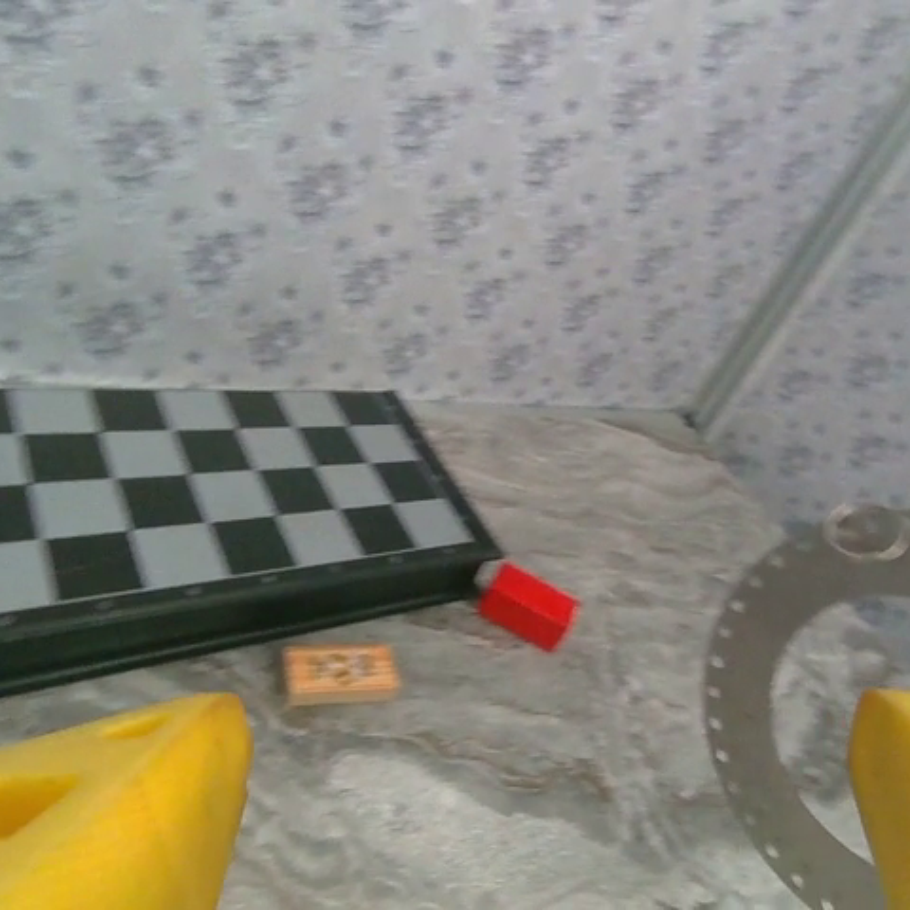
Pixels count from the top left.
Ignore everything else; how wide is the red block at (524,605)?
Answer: 3.8 cm
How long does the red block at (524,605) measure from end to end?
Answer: 5.9 cm
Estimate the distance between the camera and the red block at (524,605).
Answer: 49.2 cm
